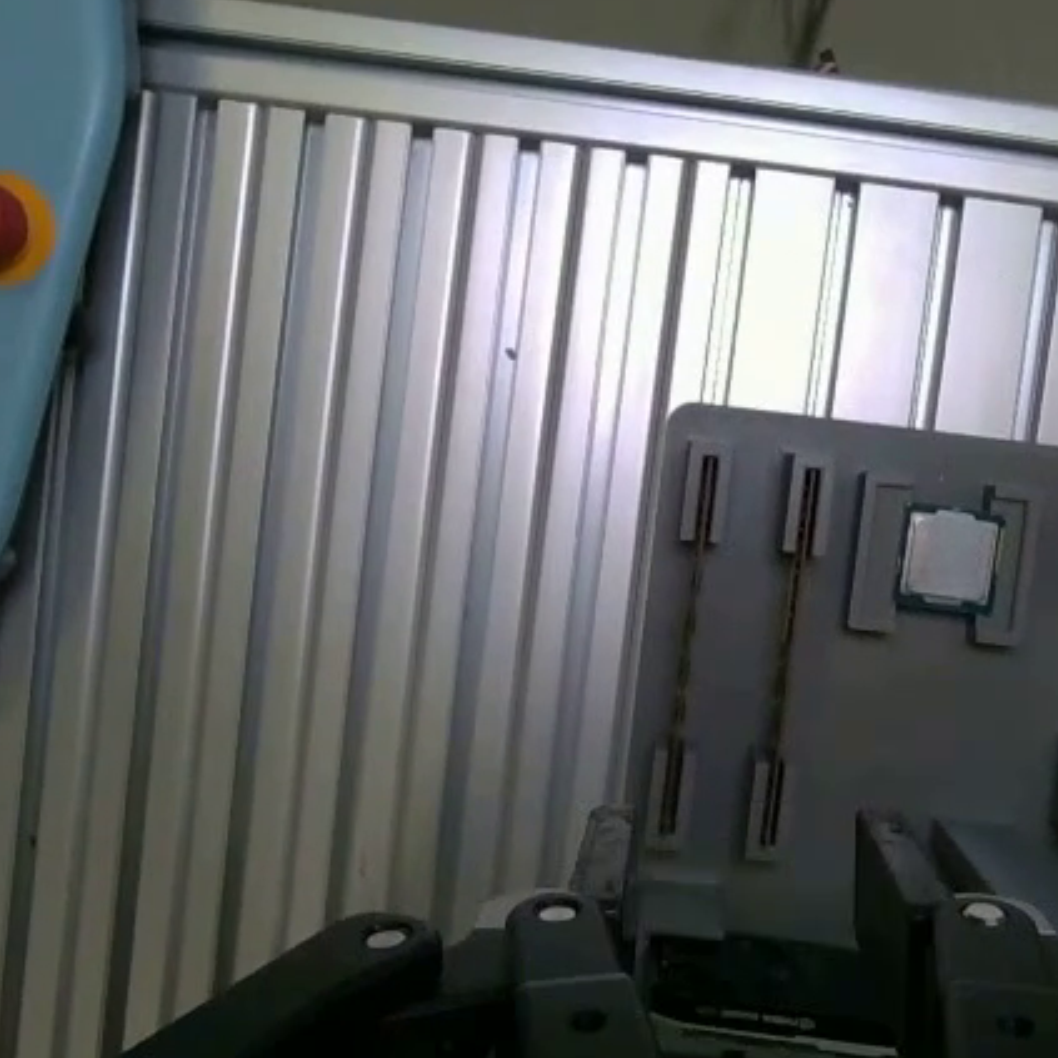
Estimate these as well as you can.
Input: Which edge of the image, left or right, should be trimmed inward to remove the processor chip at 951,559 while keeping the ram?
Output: Right.
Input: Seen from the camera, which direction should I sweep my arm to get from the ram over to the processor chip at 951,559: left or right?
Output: Right.
